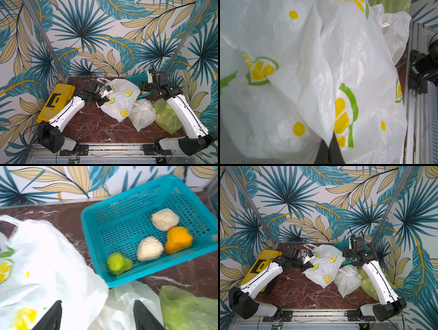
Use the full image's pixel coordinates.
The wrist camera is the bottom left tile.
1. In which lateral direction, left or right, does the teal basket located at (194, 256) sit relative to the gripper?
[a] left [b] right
[b] right
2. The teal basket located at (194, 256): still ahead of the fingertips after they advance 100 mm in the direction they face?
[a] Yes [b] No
[a] Yes
